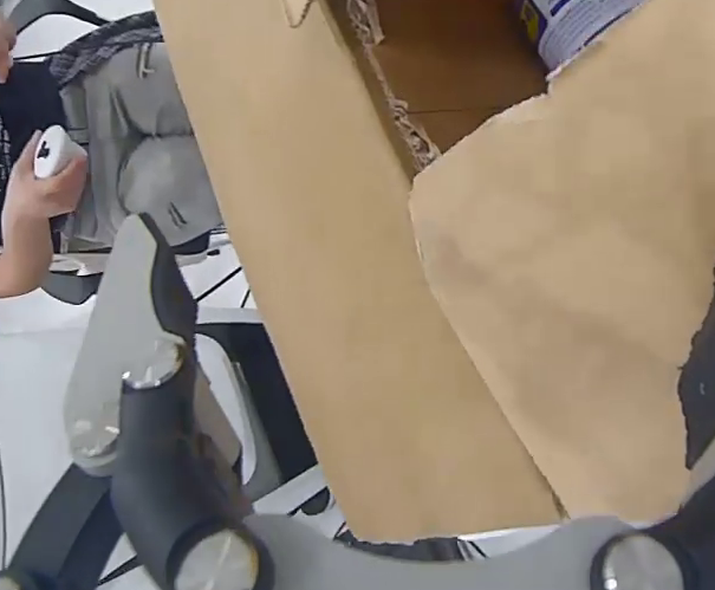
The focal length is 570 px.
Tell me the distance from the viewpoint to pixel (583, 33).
approximately 22.1 centimeters
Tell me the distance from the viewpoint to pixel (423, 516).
approximately 23.5 centimeters
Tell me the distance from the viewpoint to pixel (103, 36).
approximately 98.1 centimeters
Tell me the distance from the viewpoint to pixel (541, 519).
approximately 19.2 centimeters
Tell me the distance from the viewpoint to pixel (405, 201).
approximately 20.5 centimeters
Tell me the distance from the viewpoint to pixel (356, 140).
approximately 21.7 centimeters
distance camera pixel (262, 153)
approximately 26.4 centimeters
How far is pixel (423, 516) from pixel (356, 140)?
approximately 14.8 centimeters
